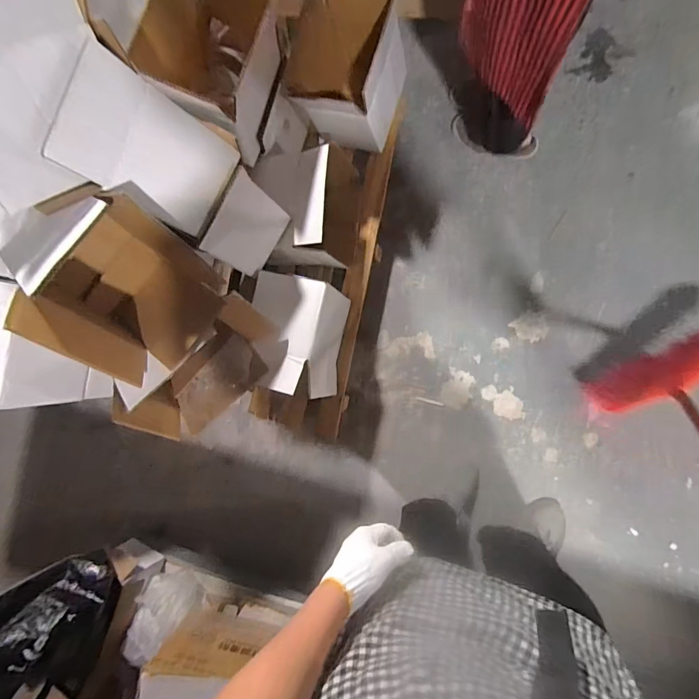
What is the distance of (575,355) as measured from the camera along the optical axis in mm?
1052

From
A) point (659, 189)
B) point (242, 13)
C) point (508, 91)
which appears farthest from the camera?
point (659, 189)

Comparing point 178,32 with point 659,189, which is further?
point 659,189

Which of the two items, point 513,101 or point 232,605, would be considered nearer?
point 513,101

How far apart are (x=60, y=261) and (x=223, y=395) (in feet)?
1.273

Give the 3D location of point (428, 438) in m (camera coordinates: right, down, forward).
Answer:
(0.220, 0.247, 1.133)

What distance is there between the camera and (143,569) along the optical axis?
1.069m

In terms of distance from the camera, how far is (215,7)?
2.788 feet

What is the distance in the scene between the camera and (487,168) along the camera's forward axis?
1134 mm

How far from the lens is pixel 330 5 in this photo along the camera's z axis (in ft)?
3.351

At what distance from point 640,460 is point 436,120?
1080mm

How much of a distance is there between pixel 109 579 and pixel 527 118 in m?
1.335

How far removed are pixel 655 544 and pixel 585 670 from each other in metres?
0.751

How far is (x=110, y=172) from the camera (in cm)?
59.1

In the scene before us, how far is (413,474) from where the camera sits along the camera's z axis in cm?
113.4

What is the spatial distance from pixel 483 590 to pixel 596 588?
2.477 ft

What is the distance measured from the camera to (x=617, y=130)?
105.1cm

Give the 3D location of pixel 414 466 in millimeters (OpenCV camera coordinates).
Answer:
(181, 328, 1137)

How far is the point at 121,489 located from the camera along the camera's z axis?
1.424 meters

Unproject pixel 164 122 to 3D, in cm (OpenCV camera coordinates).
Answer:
(-28.2, -34.6, 62.0)

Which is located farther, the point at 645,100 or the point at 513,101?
the point at 645,100

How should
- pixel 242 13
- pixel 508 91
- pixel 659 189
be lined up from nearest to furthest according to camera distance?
1. pixel 508 91
2. pixel 242 13
3. pixel 659 189

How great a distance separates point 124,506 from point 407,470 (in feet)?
3.308
